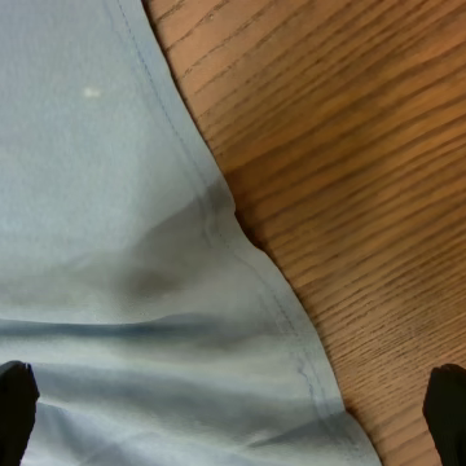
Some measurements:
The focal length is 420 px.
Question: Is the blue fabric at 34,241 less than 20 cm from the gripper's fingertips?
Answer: Yes.

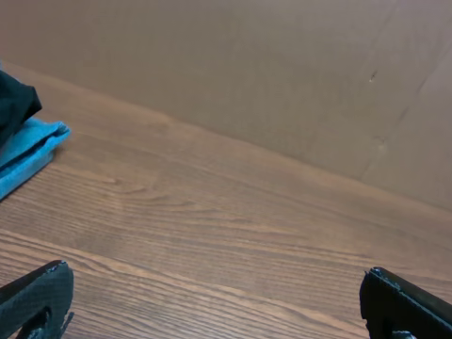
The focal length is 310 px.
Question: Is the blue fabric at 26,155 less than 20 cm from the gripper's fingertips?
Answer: No.

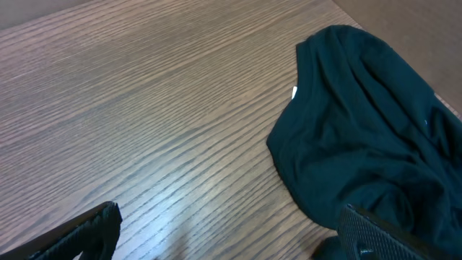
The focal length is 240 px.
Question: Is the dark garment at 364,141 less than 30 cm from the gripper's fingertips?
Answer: Yes.

